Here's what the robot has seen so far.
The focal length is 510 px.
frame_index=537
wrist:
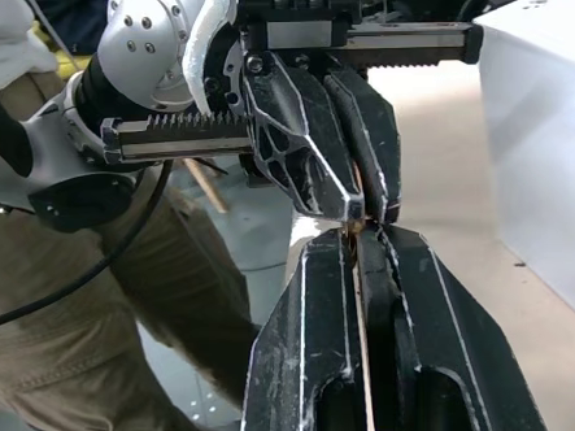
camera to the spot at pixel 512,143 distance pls ~28.2 centimeters
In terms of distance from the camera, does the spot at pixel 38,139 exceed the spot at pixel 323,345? yes
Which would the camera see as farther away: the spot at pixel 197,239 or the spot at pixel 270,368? the spot at pixel 197,239
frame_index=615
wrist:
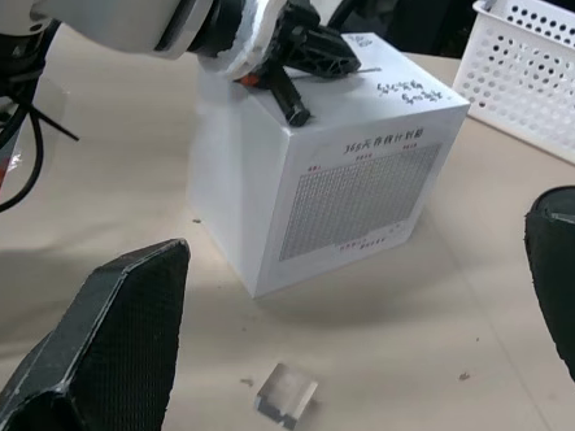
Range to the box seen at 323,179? ~34.9 centimeters
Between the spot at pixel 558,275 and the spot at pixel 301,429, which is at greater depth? the spot at pixel 301,429
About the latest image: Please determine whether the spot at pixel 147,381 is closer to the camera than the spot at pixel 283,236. yes
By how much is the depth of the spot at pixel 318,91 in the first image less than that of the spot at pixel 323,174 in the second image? 21.5 centimeters
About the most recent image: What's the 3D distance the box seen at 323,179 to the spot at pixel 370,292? ~11.6 centimeters
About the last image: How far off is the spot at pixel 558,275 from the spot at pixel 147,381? ~7.1 centimeters
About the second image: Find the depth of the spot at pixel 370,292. ~41.4 centimeters
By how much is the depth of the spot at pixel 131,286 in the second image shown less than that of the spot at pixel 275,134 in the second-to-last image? 5.7 centimeters
